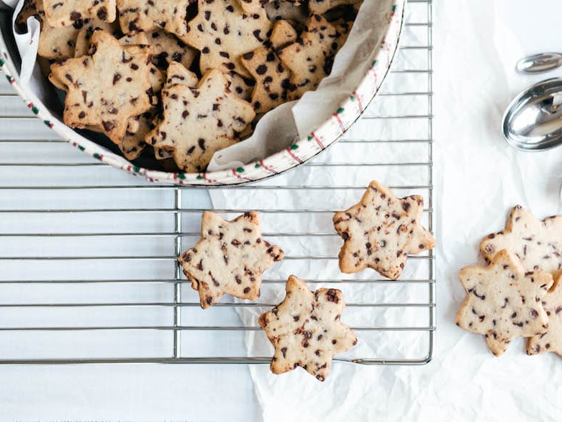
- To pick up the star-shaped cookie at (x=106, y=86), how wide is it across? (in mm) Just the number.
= 51
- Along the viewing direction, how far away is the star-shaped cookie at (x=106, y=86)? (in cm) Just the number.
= 49.1
